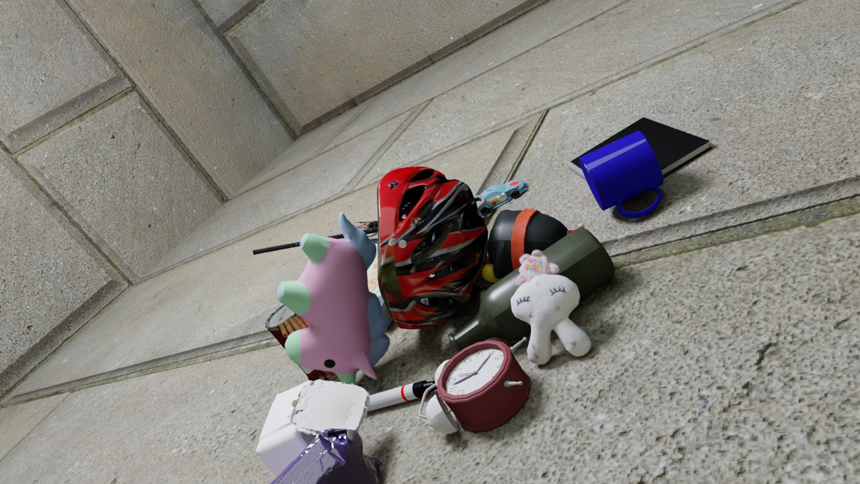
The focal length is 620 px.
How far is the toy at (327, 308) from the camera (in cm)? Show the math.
Opposite edges: (342, 212), (367, 376)
Actual size ≈ 22.7 cm
Size in pixels = √((367 − 342)² + (376 − 212)²) = 166 px
Distance from the camera = focal length × actual size ÷ size in pixels = 620 × 22.7 ÷ 166 = 84.8 cm
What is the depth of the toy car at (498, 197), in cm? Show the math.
Opposite edges: (477, 207), (526, 182)
Actual size ≈ 9.9 cm
Size in pixels = √((526 − 477)² + (207 − 182)²) = 55 px
Distance from the camera = focal length × actual size ÷ size in pixels = 620 × 9.9 ÷ 55 = 111.6 cm
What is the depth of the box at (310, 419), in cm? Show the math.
Opposite edges: (255, 452), (365, 389)
Actual size ≈ 14.7 cm
Size in pixels = √((365 − 255)² + (452 − 389)²) = 127 px
Distance from the camera = focal length × actual size ÷ size in pixels = 620 × 14.7 ÷ 127 = 71.8 cm
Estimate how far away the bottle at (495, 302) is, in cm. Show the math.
Opposite edges: (453, 345), (604, 248)
Actual size ≈ 21.4 cm
Size in pixels = √((604 − 453)² + (345 − 248)²) = 179 px
Distance from the camera = focal length × actual size ÷ size in pixels = 620 × 21.4 ÷ 179 = 74.1 cm
